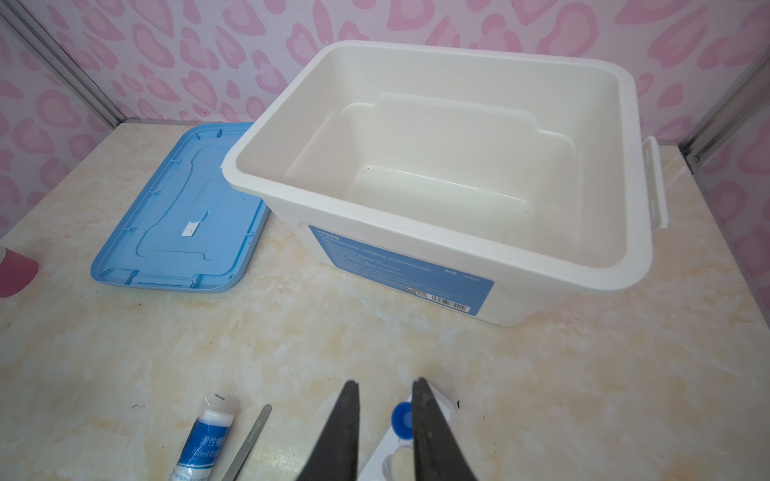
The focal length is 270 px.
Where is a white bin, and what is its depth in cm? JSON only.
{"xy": [450, 171], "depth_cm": 40.5}
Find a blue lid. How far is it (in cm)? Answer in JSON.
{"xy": [180, 243], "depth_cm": 42.0}
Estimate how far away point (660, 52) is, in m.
0.361
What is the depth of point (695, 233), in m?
0.341
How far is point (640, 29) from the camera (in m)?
0.348
